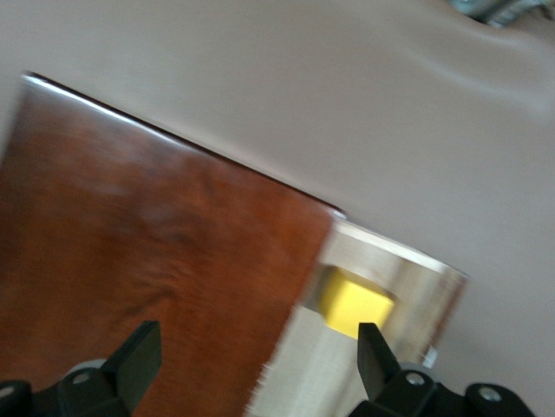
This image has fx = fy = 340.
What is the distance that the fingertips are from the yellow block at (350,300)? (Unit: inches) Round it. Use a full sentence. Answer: From the end effector fingertips to the yellow block at (350,300) it is 6 inches.
